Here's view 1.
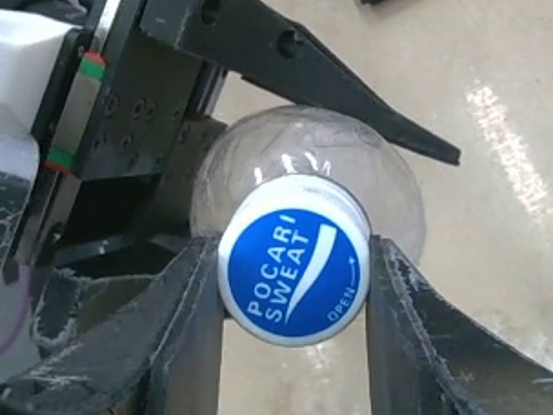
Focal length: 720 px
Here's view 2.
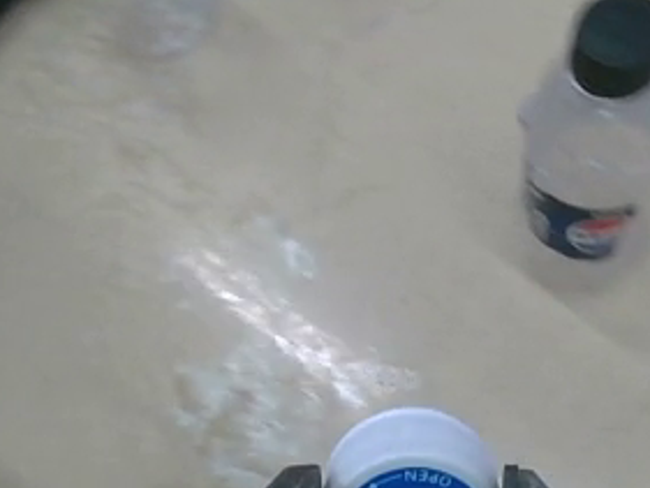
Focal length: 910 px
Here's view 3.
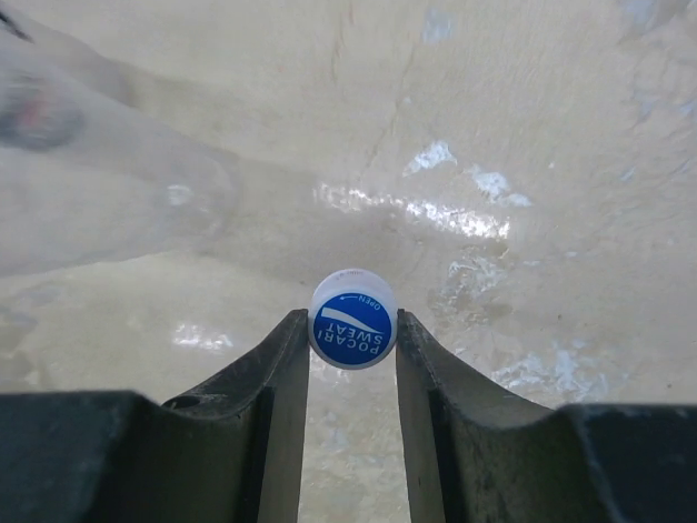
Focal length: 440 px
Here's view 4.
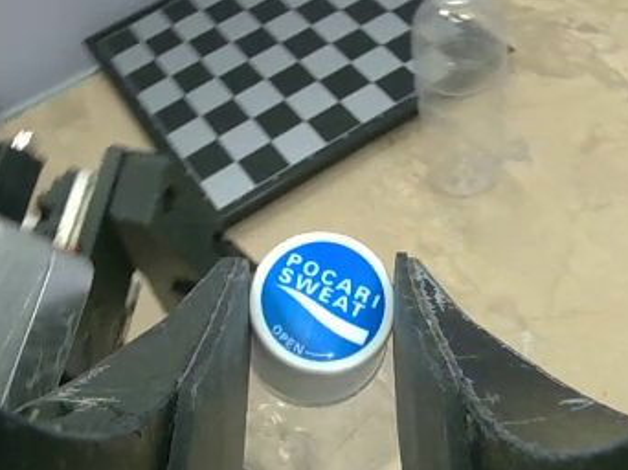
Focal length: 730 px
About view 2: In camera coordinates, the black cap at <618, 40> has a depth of 0.284 meters.
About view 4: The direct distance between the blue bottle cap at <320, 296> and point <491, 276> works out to 0.428 meters.
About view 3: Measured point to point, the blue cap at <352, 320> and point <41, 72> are 0.249 meters apart.
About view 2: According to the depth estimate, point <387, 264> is 0.435 meters from the camera.
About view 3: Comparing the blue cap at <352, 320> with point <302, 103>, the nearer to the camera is the blue cap at <352, 320>.
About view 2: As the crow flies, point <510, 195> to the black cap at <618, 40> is 0.159 meters.
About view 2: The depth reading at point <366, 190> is 0.453 meters.
